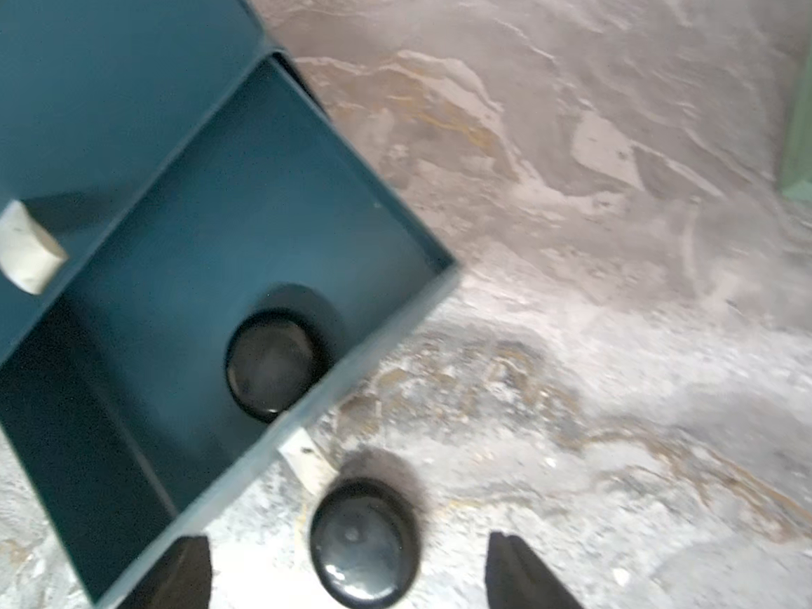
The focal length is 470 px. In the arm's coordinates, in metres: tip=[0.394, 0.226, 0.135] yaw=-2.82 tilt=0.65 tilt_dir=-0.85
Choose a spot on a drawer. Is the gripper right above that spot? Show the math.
Drawer: at (268, 225)
Spot straight below the gripper: (432, 449)
Gap right in the picture ≈ -0.078 m
Gap up in the picture ≈ 0.099 m
Picture right, in the arm's axes = (cos(yaw), sin(yaw)) = (cos(-2.82), sin(-2.82)) = (-0.949, -0.316)
Picture up, in the arm's axes = (-sin(yaw), cos(yaw)) = (0.316, -0.949)
Move = gap right * picture right + gap up * picture up = -0.078 * (-0.949, -0.316) + 0.099 * (0.316, -0.949) = (0.105, -0.069) m
New position = tip + move = (0.394, 0.226) + (0.105, -0.069) = (0.499, 0.157) m
Length of the move = sqrt(0.105^2 + (-0.069)^2) = 0.126 m
Lined up (within 0.02 m)? 0.126 >= 0.02, so no
